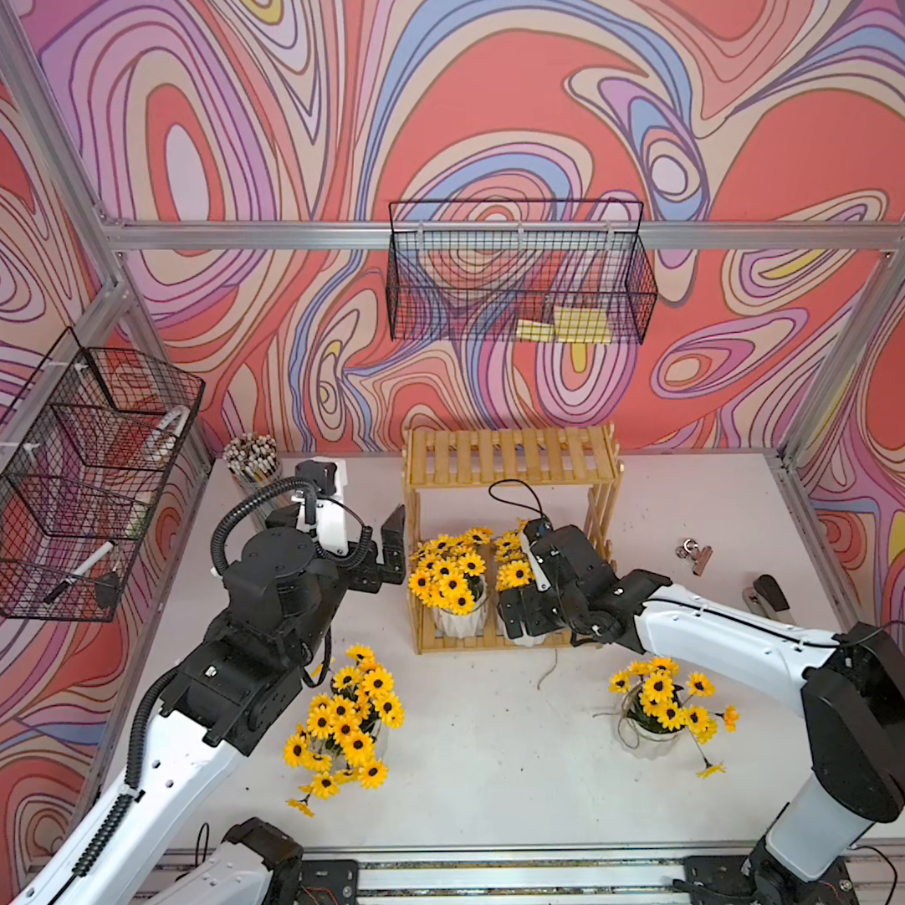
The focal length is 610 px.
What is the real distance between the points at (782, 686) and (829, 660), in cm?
4.1
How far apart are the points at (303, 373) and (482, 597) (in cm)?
54.7
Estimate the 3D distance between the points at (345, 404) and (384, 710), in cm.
63.9
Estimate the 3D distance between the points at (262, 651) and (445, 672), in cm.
46.9
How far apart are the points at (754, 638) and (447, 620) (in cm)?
47.5
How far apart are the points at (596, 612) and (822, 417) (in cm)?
80.2
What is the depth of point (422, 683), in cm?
93.9
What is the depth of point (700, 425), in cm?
123.8
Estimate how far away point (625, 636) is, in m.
0.643
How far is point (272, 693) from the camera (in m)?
0.483
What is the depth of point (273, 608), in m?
0.478
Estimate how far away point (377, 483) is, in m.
0.807
